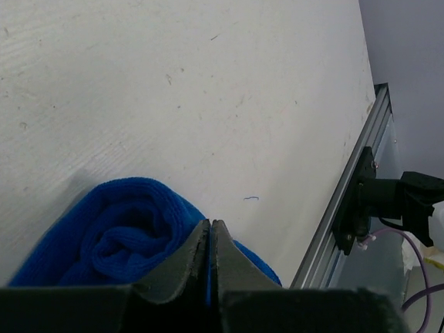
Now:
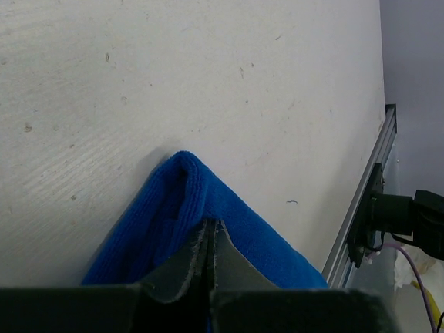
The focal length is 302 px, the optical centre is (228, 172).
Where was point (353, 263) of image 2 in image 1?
[341, 251]
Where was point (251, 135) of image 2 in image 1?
[189, 138]
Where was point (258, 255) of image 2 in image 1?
hidden
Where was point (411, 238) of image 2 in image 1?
[400, 222]
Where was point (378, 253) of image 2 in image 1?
[373, 238]
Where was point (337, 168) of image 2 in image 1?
[311, 158]
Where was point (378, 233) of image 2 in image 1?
[372, 218]
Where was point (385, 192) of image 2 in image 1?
[377, 176]
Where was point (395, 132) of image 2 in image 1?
[390, 112]
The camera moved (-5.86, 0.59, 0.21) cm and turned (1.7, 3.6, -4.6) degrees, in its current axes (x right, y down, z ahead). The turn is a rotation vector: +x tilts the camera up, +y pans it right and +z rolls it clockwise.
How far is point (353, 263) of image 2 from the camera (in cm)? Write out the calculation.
Same point in image 1: (341, 251)
Lens distortion: small
With the camera's turn undone = (341, 251) rotated by (-1.7, -3.6, 4.6) degrees = (314, 267)
Shift in x = 314 - 353 = -39 px
Pixels from centre = 314 - 228 = 86 px
Depth = (focal length * move right - pixels from centre * move ahead) / shift = (302 * (-5.86) - 86 * 0.21) / (-39) = (-1769.72 - 18.06) / (-39) = -1787.78 / (-39) = 45.8 cm
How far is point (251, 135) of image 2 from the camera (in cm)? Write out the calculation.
Same point in image 1: (189, 138)
Lens distortion: small
With the camera's turn undone = (189, 138) rotated by (-1.7, -3.6, 4.6) degrees = (172, 143)
Shift in x = 172 - 251 = -79 px
Pixels from centre = 172 - 228 = -56 px
Depth = (focal length * move right - pixels from centre * move ahead) / shift = (302 * (-5.86) - (-56) * 0.21) / (-79) = (-1769.72 - (-11.76)) / (-79) = -1757.96 / (-79) = 22.3 cm
